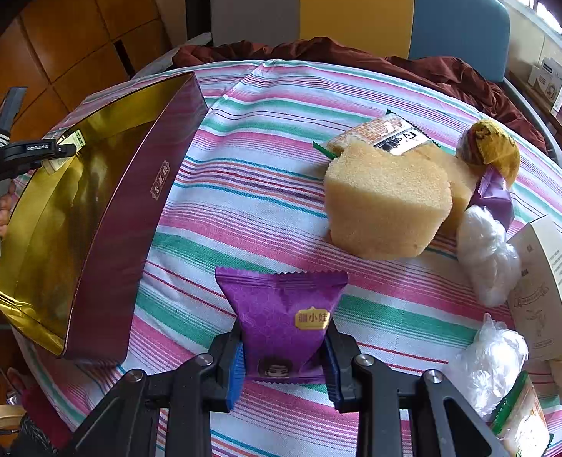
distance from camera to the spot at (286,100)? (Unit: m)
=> Around 0.238 metres.
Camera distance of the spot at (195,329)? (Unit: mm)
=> Around 122 millimetres.
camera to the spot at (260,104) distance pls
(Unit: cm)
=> Around 24.1 centimetres.
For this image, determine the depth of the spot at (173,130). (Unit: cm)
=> Around 17.7 centimetres.
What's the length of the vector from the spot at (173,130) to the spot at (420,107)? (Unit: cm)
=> Around 27.9 centimetres.
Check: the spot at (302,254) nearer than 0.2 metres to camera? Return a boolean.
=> True
